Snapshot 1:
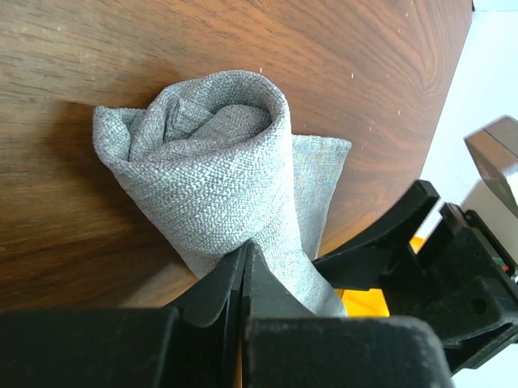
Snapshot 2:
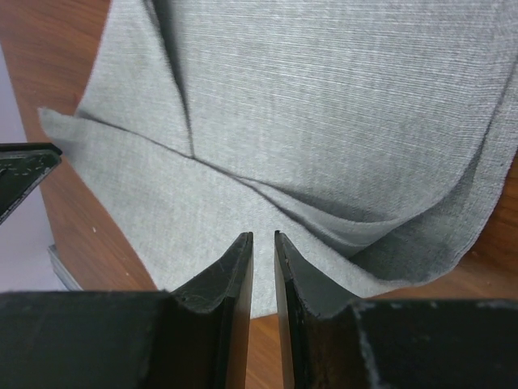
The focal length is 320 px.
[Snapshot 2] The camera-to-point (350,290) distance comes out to 0.17 meters.
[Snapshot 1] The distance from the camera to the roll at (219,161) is 0.10 meters.
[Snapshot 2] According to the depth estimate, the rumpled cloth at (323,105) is 0.15 meters from the camera.
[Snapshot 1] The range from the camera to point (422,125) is 0.51 meters.
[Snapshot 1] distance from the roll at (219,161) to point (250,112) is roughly 0.03 meters
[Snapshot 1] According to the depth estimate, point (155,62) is 0.10 meters from the camera.
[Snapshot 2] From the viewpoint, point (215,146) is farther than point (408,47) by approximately 0.09 meters.
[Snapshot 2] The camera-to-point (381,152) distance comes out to 0.14 meters.
